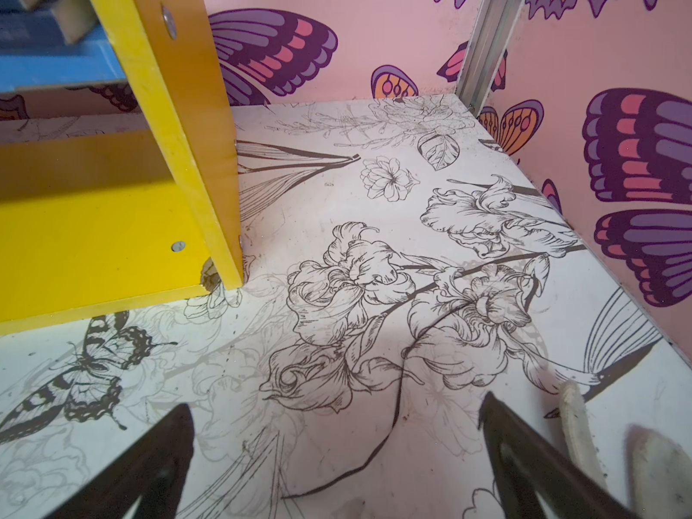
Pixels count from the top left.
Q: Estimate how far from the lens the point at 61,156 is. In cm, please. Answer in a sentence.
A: The z-distance from the camera to the point at 61,156 is 26.3 cm.
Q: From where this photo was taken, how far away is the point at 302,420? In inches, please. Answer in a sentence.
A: The distance from the camera to the point at 302,420 is 6.3 in.
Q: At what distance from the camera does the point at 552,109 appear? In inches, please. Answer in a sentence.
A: The depth of the point at 552,109 is 12.9 in.
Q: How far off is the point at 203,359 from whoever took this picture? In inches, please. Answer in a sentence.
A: The point at 203,359 has a depth from the camera of 6.9 in.
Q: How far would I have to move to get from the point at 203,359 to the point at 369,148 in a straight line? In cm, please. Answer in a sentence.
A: The distance separating the point at 203,359 and the point at 369,148 is roughly 24.5 cm.
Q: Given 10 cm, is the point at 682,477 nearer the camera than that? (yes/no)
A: No.
